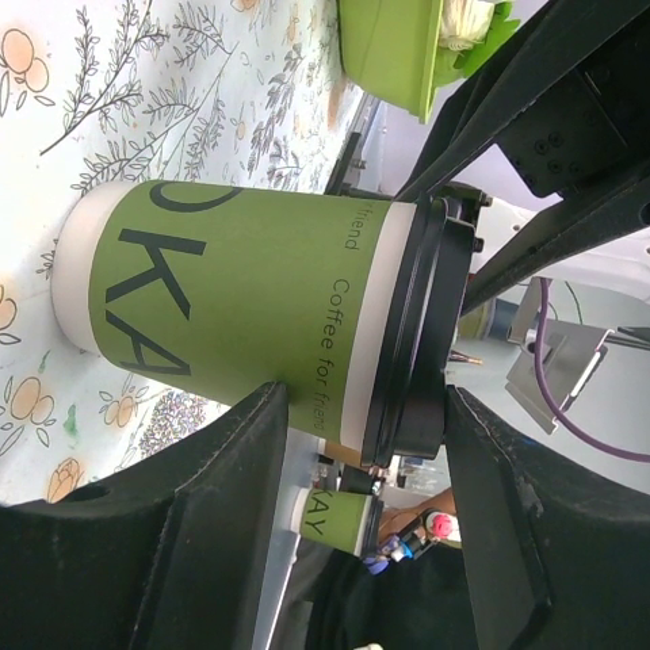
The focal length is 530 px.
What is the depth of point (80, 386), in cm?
18.4
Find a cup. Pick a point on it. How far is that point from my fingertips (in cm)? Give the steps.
Where the fingertips would meet: pixel (363, 394), depth ~ 14.9 cm
Cup: pixel (211, 290), depth ~ 14.7 cm
Ahead = object depth - fingertip depth = 14.7 - 14.9 = -0.2 cm
Right of the fingertips ~ -4.2 cm
Down from the fingertips ~ -2.9 cm
Total distance = sqrt(ahead**2 + right**2 + down**2) = sqrt((-0.2)**2 + (-4.2)**2 + (-2.9)**2) = 5.1 cm
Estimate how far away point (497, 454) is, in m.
0.092
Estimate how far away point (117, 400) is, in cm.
21.0
